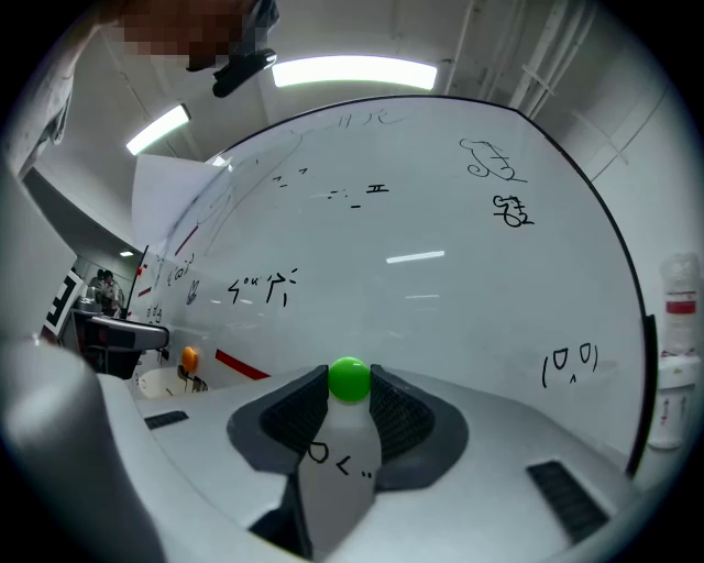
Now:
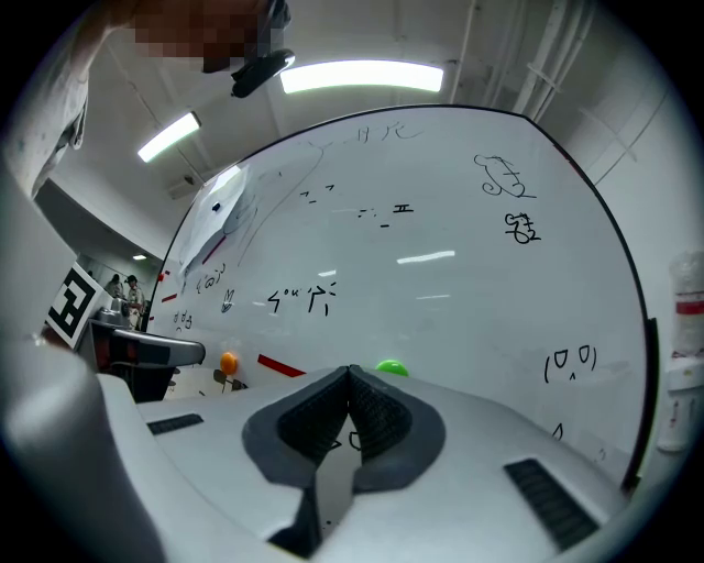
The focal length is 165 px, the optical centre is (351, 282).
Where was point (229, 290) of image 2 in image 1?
[195, 281]
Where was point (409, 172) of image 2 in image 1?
[388, 153]
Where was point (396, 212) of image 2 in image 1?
[370, 193]
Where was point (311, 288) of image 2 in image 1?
[271, 276]
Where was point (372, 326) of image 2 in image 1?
[333, 318]
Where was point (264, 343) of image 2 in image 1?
[222, 337]
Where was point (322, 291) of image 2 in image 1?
[282, 279]
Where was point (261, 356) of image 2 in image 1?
[218, 352]
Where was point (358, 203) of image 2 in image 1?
[330, 186]
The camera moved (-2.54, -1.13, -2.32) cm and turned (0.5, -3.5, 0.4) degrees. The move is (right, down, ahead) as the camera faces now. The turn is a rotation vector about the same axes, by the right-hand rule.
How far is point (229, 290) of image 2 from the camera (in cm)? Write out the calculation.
In image 1: (195, 281)
Lens distortion: too large to triangulate
Depth by eye ≈ 22.7 cm
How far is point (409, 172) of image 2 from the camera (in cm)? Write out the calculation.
In image 1: (388, 153)
Lens distortion: too large to triangulate
Depth by eye ≈ 21.0 cm
